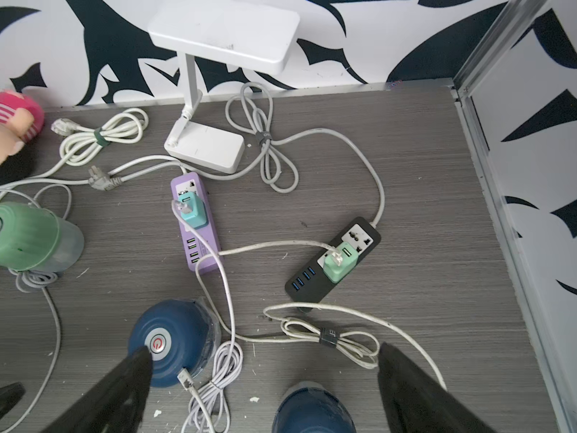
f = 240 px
How far is point (349, 407) from where the picture was taken, in mm? Format: JSON
=> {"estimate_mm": 325}
Camera distance of point (293, 324), in mm? Format: JSON
=> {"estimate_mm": 360}
From the camera, how far is point (372, 65), in mm? Format: JSON
=> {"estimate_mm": 486}
How far would I have to move to get from point (349, 407) to point (372, 65) in a straight line, in mm? Format: JSON
=> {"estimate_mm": 538}
Need depth of point (484, 241) from the camera. Answer in mm. Format: JSON
=> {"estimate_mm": 401}
At what distance from the camera does point (365, 181) appear, in mm? Format: JSON
=> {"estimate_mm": 435}
If I'm looking through this camera, how far away is point (5, 350), in mm? Format: JSON
=> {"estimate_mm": 349}
Let me know the depth of point (62, 279). Answer in mm. Format: JSON
=> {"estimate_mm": 385}
